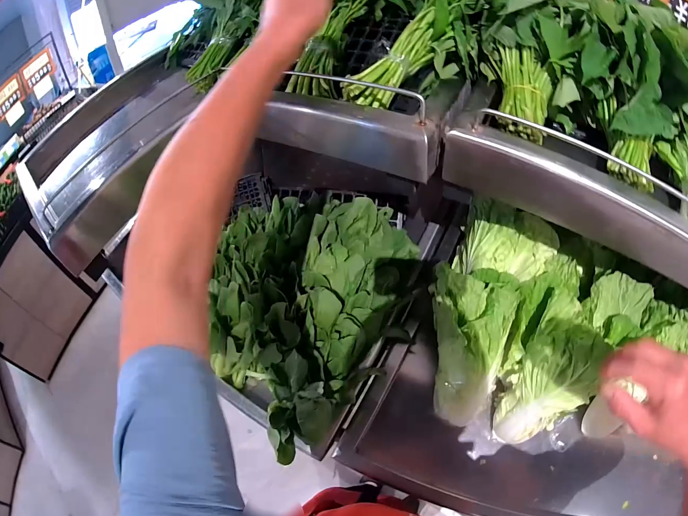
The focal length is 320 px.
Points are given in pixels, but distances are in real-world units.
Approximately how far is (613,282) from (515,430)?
290 mm

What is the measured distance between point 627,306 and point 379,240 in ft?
1.497

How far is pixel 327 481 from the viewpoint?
111.8 centimetres

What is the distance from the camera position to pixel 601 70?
0.710ft

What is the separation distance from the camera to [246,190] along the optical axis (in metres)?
0.689

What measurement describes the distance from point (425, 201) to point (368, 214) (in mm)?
204

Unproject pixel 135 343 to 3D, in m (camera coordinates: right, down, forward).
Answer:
(-0.145, 0.058, 0.181)

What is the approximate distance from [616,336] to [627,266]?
12.4 centimetres

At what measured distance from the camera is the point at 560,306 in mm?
396

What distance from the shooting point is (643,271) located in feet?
1.185

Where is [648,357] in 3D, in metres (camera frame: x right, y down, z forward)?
(0.231, 0.082, 0.154)

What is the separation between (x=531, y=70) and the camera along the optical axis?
0.922 feet

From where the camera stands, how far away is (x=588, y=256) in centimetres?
45.4

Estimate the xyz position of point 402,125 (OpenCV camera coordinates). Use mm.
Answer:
(63, -148, 333)

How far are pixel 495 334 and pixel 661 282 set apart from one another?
35.1cm

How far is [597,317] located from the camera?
36.7 cm

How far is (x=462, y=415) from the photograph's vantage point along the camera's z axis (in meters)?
0.454

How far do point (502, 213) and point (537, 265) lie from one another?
0.108 m
